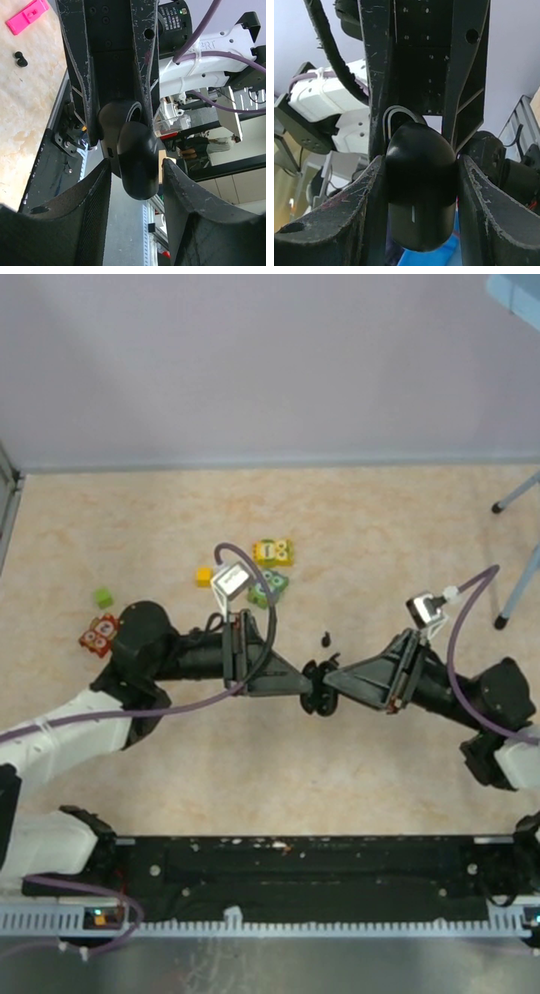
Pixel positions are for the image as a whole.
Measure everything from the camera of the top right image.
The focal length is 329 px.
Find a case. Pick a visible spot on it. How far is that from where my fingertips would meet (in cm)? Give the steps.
Where the fingertips would meet: at (426, 162), depth: about 14.9 cm
Case: at (419, 183), depth: about 12.9 cm
Forward = object depth - fingertip depth = 12.9 - 14.9 = -2.0 cm
Right of the fingertips: about -0.2 cm
Down from the fingertips: about 0.6 cm
Straight-line distance = sqrt(forward^2 + right^2 + down^2) = sqrt((-2.0)^2 + (-0.2)^2 + 0.6^2) = 2.1 cm
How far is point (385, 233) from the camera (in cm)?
12.2
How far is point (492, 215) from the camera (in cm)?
8.2
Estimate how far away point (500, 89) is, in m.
0.786
